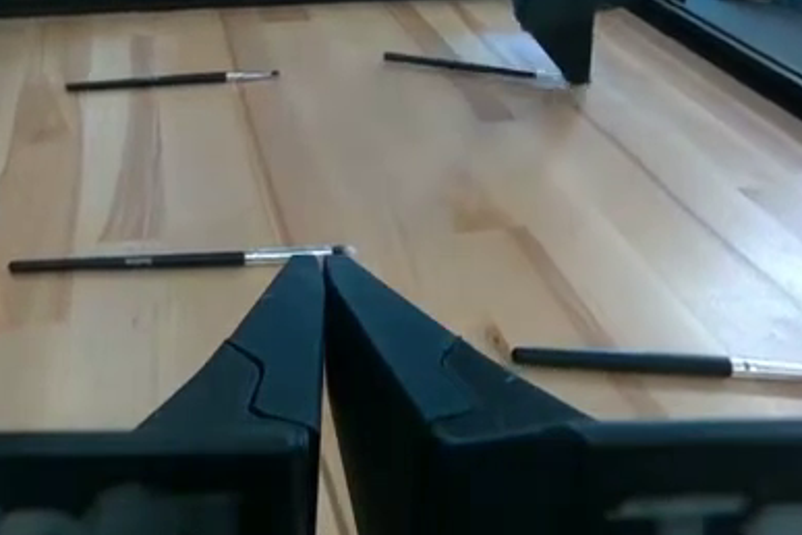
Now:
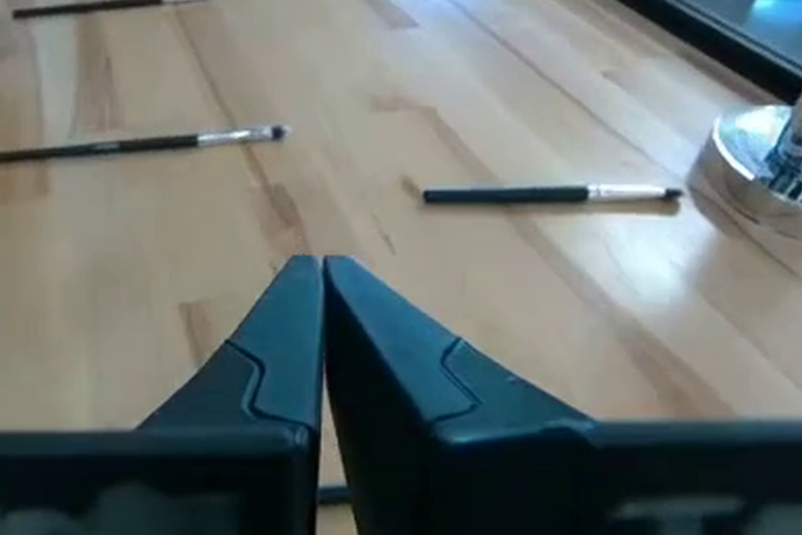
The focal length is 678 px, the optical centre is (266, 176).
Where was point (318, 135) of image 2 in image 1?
[386, 260]
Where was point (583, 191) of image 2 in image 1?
[724, 364]
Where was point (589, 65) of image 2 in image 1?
[725, 178]
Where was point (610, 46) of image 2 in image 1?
[750, 154]
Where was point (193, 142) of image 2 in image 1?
[239, 260]
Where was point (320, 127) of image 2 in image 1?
[389, 248]
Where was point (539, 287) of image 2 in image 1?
hidden
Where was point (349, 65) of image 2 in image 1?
[429, 166]
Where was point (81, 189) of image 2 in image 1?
[103, 315]
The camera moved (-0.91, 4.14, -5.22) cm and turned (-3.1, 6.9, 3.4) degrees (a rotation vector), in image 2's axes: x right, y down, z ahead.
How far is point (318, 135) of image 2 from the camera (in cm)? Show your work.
Match in image 1: (386, 260)
Lens distortion: small
Without the rotation = (386, 260) rotated by (3.1, -6.9, -3.4) degrees = (306, 217)
Disparity in y = 217 − 135 = 82 px
Pixels from centre = 217 − 176 = 41 px
Depth = (focal length × move down − pixels from centre × move ahead) ÷ disparity = (678 × 4.14 − 41 × (-5.22)) ÷ 82 = (2806.92 − (-214.02)) ÷ 82 = 3020.94 ÷ 82 = 36.8 cm
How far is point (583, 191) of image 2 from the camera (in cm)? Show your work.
Match in image 1: (724, 364)
Lens distortion: small
Without the rotation = (724, 364) rotated by (3.1, -6.9, -3.4) degrees = (617, 291)
Disparity in y = 291 − 191 = 100 px
Pixels from centre = 291 − 176 = 115 px
Depth = (focal length × move down − pixels from centre × move ahead) ÷ disparity = (678 × 4.14 − 115 × (-5.22)) ÷ 100 = (2806.92 − (-600.3)) ÷ 100 = 3407.22 ÷ 100 = 34.1 cm
